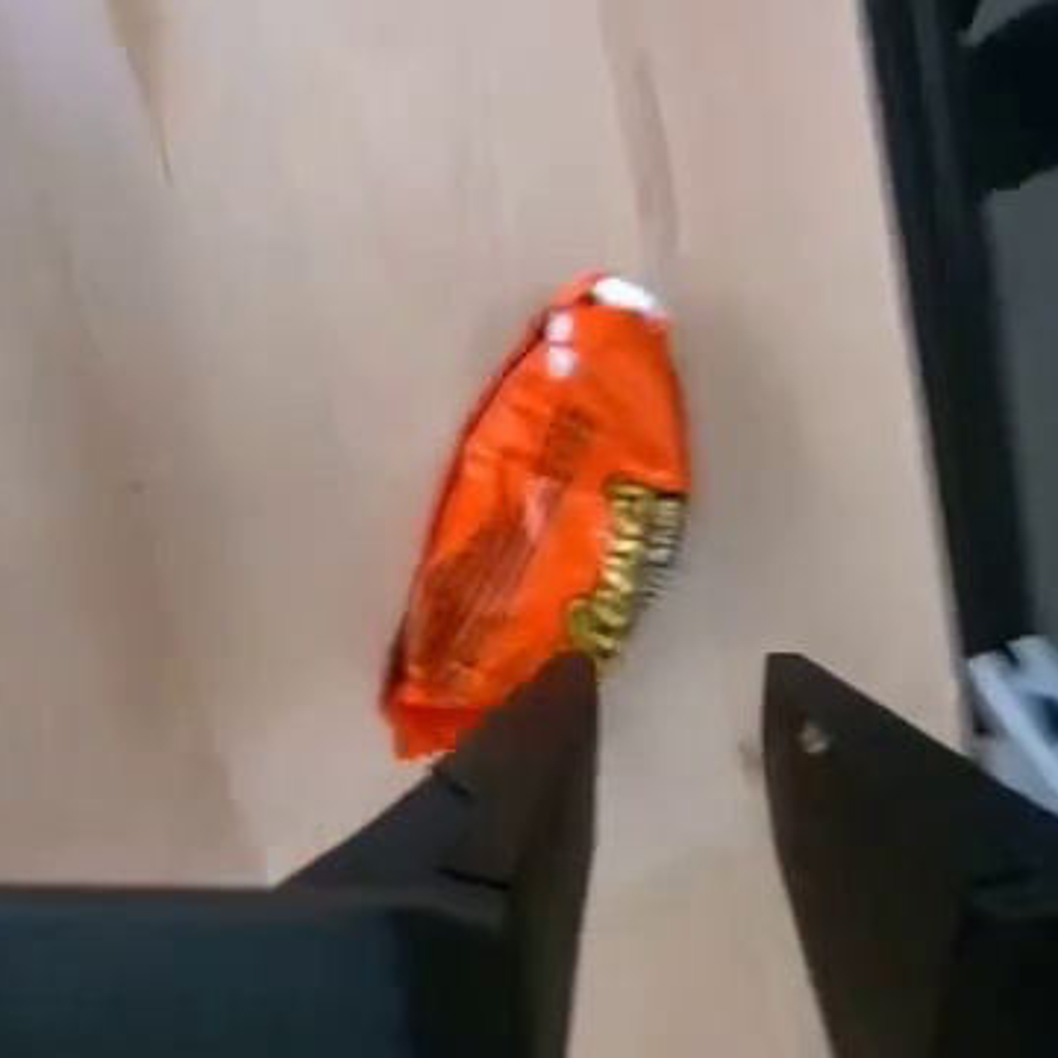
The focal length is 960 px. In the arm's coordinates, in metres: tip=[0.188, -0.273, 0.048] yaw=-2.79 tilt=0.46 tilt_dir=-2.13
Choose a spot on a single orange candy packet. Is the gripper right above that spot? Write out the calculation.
Single orange candy packet: pixel (548, 515)
Spot straight below the gripper: (545, 628)
Offset right in the picture ≈ -0.005 m
Offset up in the picture ≈ 0.020 m
Picture right, in the arm's axes = (cos(yaw), sin(yaw)) = (cos(-2.79), sin(-2.79)) = (-0.939, -0.344)
Picture up, in the arm's axes = (-sin(yaw), cos(yaw)) = (0.344, -0.939)
Move = offset right × picture right + offset up × picture up = -0.005 × (-0.939, -0.344) + 0.020 × (0.344, -0.939) = (0.012, -0.017) m
Target = tip + move = (0.188, -0.273) + (0.012, -0.017) = (0.200, -0.290) m
Length of the move = √(0.012² + (-0.017)²) = 0.021 m
Lined up (within 0.02 m)? 0.021 ≥ 0.02, so no
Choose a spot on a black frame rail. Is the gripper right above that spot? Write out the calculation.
Black frame rail: pixel (930, 324)
Spot straight below the gripper: (545, 628)
Offset right in the picture ≈ 0.077 m
Offset up in the picture ≈ 0.055 m
Picture right, in the arm's axes = (cos(yaw), sin(yaw)) = (cos(-2.79), sin(-2.79)) = (-0.939, -0.344)
Picture up, in the arm's axes = (-sin(yaw), cos(yaw)) = (0.344, -0.939)
Move = offset right × picture right + offset up × picture up = 0.077 × (-0.939, -0.344) + 0.055 × (0.344, -0.939) = (-0.053, -0.078) m
Target = tip + move = (0.188, -0.273) + (-0.053, -0.078) = (0.135, -0.351) m
Length of the move = √((-0.053)² + (-0.078)²) = 0.094 m
Lined up (within 0.02 m)? 0.094 ≥ 0.02, so no
